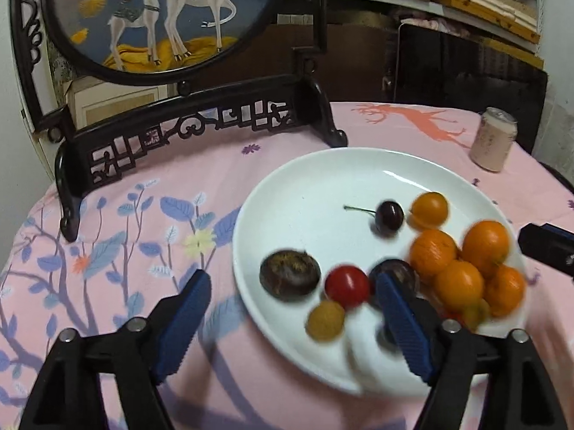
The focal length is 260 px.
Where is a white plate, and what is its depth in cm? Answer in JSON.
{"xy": [293, 210], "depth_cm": 24.4}
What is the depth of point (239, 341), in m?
0.16
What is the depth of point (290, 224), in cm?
23.3
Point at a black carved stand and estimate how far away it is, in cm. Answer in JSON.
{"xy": [94, 157], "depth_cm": 26.8}
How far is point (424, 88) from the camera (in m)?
0.95
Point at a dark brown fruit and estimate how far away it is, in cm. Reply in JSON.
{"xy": [289, 273], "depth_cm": 16.7}
